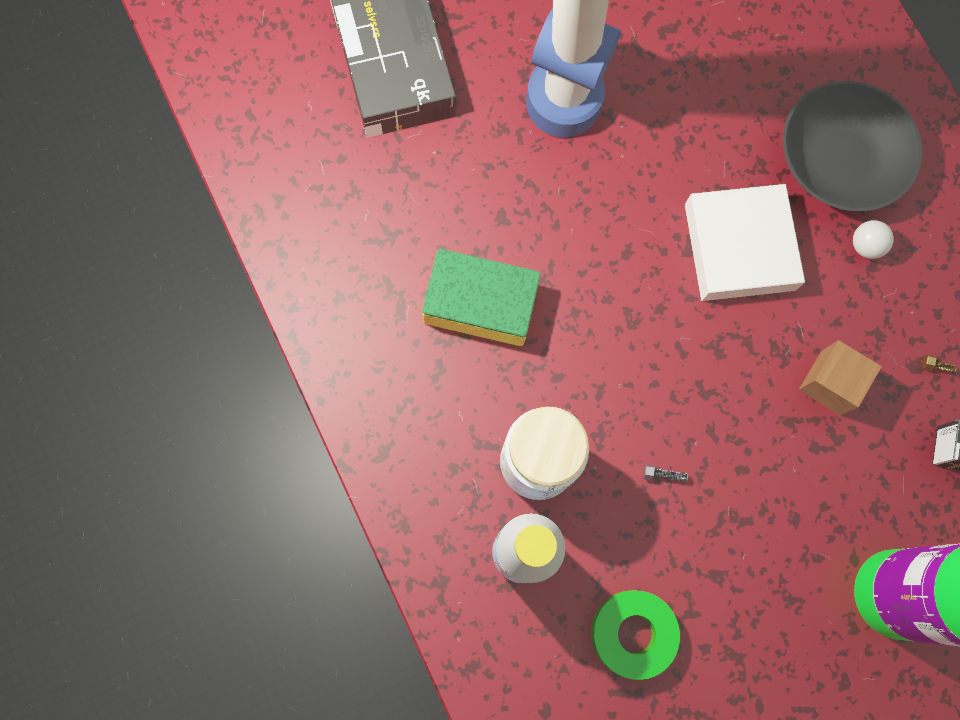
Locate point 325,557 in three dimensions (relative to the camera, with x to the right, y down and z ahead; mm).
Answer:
(-232, 297, 1532)

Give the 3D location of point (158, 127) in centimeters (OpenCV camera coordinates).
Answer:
(-52.8, -38.2, 167.5)

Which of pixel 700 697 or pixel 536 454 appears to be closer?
pixel 536 454

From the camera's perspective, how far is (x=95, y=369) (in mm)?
1585

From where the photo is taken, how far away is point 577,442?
79.3cm

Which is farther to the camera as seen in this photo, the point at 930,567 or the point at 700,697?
the point at 700,697

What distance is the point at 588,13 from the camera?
0.74 m

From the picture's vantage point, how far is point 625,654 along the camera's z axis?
0.85 m

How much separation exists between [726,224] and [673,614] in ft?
1.14

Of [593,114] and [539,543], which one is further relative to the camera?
[593,114]

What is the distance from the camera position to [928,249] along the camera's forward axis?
95.2 cm

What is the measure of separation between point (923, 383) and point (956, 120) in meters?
0.26

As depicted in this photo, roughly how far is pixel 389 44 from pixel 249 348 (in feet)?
2.52

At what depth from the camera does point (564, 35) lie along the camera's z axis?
2.606 ft

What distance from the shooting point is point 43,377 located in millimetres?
1580

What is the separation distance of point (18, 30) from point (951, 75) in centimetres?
157.5

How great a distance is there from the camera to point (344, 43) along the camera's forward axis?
3.067 ft
